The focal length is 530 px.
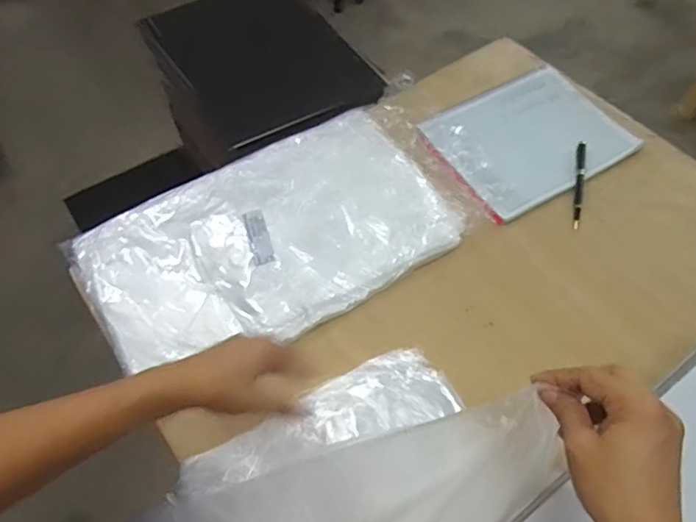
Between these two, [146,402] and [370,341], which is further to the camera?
[370,341]

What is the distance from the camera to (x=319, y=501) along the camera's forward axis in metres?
0.451

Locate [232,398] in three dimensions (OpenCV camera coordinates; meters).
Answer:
(-0.094, 0.112, 0.432)

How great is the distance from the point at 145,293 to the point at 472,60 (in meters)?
0.683

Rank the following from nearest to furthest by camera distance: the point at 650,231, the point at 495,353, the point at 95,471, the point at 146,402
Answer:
the point at 146,402 < the point at 495,353 < the point at 650,231 < the point at 95,471

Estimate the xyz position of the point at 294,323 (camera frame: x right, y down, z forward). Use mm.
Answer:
(-65, 76, 646)

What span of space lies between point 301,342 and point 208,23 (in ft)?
4.266

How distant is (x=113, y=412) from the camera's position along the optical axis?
0.383 m

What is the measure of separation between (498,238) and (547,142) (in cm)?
21.1

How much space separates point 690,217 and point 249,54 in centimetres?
136.8

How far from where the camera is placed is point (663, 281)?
2.316 ft

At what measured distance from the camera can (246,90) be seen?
1721 millimetres

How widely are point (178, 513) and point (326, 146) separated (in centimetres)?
53.2

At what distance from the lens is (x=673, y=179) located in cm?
80.7

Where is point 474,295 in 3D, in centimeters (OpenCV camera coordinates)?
(16.4, 4.5, 68.9)

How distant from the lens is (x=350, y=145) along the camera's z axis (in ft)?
2.694

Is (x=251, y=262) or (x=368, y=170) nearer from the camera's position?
(x=251, y=262)

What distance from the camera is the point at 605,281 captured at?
712 mm

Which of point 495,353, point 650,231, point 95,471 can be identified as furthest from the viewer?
point 95,471

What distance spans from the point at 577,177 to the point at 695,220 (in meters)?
0.171

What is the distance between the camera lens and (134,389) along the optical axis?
1.292 feet

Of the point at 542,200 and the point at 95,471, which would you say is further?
the point at 95,471

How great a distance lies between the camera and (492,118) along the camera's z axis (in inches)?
33.78
